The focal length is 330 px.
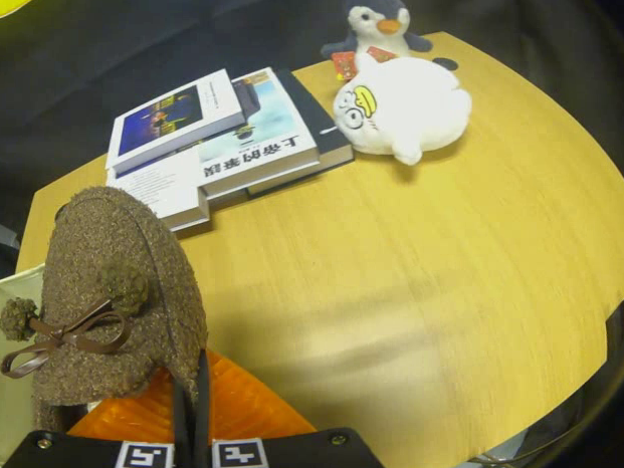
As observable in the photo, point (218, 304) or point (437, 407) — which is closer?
point (437, 407)

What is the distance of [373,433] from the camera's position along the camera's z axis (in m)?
0.285

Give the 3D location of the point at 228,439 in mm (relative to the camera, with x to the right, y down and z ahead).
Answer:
(-17, 67, 75)

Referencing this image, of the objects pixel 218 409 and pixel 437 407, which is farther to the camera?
pixel 437 407

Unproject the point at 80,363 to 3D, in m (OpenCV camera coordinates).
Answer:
(-0.081, 0.058, 0.092)

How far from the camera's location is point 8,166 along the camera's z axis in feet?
1.905

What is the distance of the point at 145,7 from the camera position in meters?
0.449

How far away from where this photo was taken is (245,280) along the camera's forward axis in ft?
1.305

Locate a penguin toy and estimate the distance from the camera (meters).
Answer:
(377, 17), 0.373 meters

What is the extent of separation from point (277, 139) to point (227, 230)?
158mm

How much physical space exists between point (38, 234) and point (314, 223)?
0.588 metres

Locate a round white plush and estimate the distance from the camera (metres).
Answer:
(402, 108), 0.384 metres

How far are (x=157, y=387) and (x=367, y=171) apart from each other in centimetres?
41.3

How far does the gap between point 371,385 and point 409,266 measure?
15.3 cm

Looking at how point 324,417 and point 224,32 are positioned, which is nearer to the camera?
point 324,417

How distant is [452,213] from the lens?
39.6cm

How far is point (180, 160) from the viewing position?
17.20 inches

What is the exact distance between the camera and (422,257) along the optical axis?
0.375 meters

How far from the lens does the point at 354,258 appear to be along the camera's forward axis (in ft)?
1.281

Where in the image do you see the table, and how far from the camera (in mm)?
(443, 275), 359 mm
